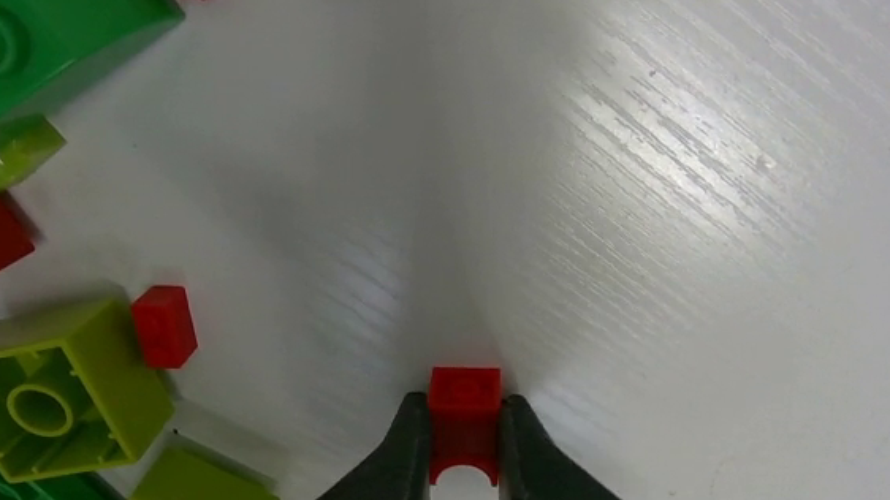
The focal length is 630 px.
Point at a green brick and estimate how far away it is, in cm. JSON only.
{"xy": [60, 394], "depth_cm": 12.7}
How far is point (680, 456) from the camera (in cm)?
15.8
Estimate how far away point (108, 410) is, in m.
0.126
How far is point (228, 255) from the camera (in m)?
0.135
